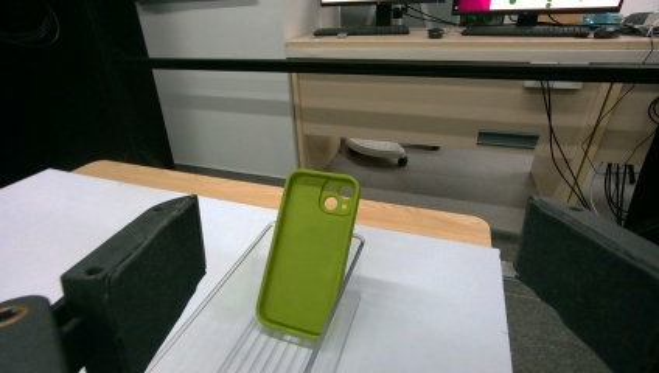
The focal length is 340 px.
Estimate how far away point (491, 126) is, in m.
1.313
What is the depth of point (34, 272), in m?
0.397
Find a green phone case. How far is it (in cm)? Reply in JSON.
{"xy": [308, 258], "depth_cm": 31.9}
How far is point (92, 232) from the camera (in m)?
0.467
